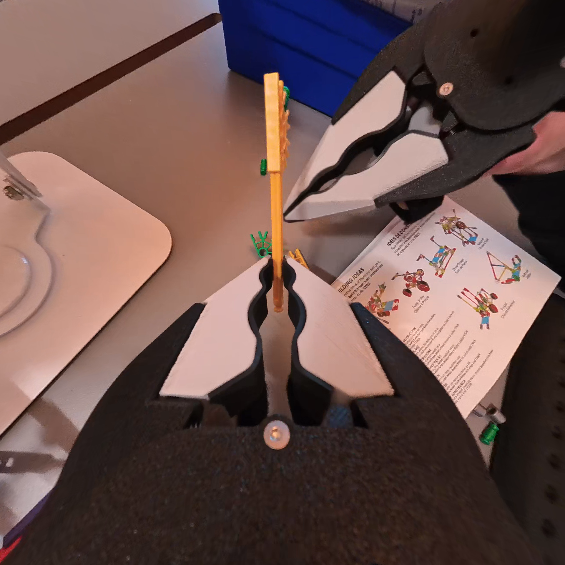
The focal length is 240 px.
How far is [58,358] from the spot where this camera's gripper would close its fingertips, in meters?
0.170

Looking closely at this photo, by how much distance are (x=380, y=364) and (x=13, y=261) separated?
252 millimetres

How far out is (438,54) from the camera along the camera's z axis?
0.121 meters

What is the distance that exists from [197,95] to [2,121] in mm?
185

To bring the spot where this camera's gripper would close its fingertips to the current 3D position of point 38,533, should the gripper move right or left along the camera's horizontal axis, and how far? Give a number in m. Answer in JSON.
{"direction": "left", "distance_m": 0.043}

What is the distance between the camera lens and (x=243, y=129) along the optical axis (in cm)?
26.9

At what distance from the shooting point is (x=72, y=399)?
16.1cm

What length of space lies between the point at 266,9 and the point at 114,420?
0.345 meters

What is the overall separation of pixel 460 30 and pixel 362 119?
0.054 m

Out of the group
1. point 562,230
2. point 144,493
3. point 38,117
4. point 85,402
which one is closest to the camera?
point 144,493

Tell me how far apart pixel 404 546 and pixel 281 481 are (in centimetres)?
2.1

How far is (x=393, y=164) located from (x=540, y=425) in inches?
9.17

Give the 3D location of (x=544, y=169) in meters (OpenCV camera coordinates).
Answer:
(0.189, -0.082, 0.171)

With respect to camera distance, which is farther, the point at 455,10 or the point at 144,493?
the point at 455,10

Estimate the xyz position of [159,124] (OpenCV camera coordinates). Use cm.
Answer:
(-13.0, -16.8, 25.2)

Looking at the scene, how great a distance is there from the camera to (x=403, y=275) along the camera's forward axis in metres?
0.221

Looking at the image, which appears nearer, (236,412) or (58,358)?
(236,412)

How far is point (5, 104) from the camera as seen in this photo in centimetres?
23.0

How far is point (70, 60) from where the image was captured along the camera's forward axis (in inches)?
10.34

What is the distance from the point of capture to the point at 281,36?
244 millimetres

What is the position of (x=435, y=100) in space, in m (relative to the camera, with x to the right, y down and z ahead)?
(0.084, -0.100, 0.130)

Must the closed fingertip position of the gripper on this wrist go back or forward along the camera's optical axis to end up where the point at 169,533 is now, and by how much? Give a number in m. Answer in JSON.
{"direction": "back", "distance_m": 0.113}

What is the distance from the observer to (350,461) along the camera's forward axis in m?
0.047

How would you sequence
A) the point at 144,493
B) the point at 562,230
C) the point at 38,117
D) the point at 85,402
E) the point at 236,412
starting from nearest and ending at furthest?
1. the point at 144,493
2. the point at 236,412
3. the point at 85,402
4. the point at 562,230
5. the point at 38,117

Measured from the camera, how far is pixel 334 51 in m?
0.236

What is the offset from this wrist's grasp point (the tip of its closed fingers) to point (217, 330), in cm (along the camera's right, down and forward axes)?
(-2.3, 3.2, -6.9)
